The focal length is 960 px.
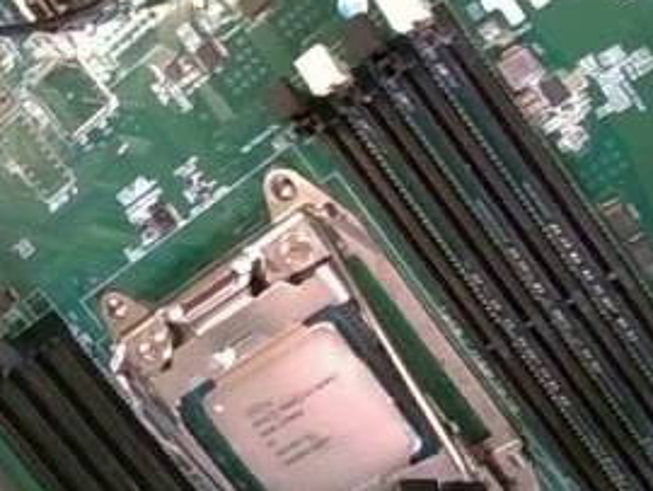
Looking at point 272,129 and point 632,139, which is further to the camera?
point 272,129

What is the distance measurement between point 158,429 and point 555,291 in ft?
0.353

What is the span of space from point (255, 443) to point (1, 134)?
0.096 meters

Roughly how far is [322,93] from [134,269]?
7.5 cm

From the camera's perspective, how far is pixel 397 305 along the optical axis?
214mm

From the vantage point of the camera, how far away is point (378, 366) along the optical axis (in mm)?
216

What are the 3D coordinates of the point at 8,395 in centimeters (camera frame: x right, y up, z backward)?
(-8.3, -3.9, -25.2)

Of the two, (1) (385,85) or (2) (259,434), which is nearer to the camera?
(1) (385,85)

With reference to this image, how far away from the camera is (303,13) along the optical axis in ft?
0.655

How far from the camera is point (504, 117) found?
0.620ft

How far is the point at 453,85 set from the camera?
0.193 m

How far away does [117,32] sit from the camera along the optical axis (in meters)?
0.214

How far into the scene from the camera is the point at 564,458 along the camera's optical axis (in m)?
0.209

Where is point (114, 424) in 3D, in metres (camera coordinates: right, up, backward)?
(-0.054, -0.046, -0.247)

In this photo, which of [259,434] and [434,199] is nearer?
[434,199]

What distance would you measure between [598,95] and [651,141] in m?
0.014

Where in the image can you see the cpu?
(313, 419)

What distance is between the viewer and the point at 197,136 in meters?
0.216
